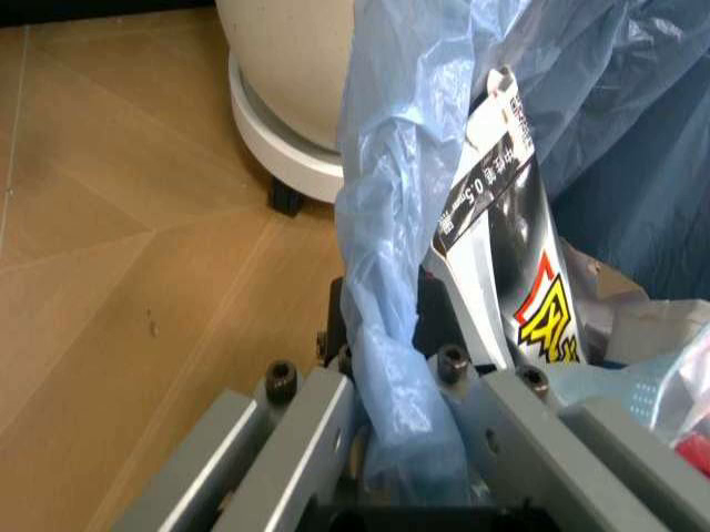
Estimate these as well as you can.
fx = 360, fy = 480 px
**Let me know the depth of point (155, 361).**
18.9 in.

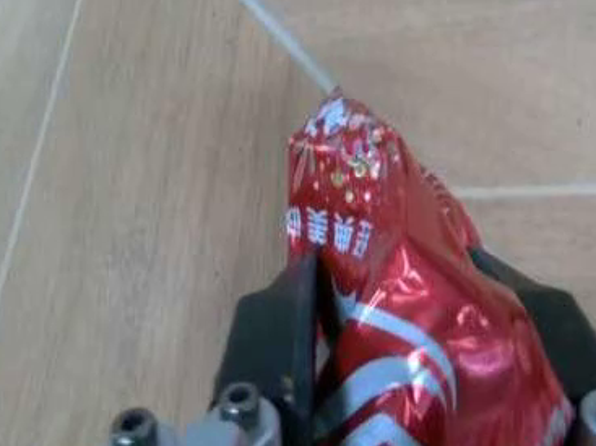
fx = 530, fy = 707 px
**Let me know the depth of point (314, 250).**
4.9 in.

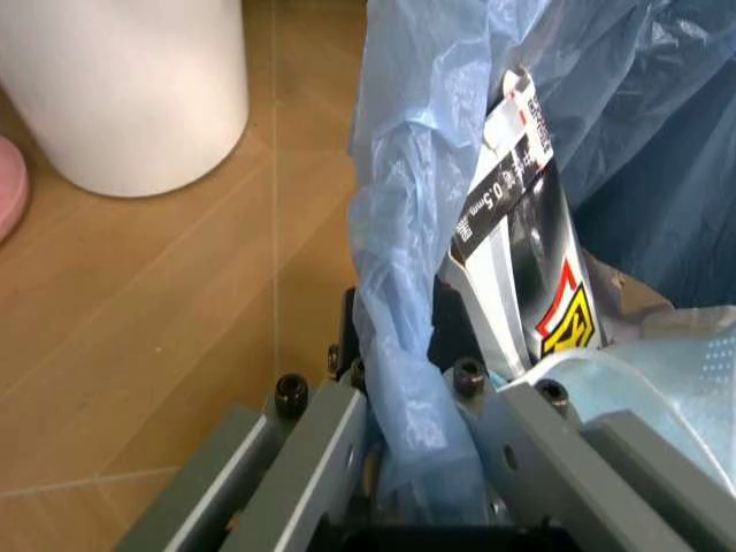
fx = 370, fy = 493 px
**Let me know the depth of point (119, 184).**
22.7 in.

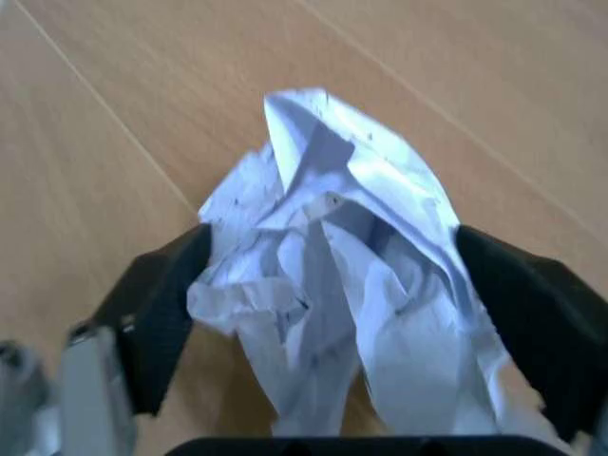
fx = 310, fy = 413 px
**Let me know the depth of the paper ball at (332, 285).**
4.3 in.

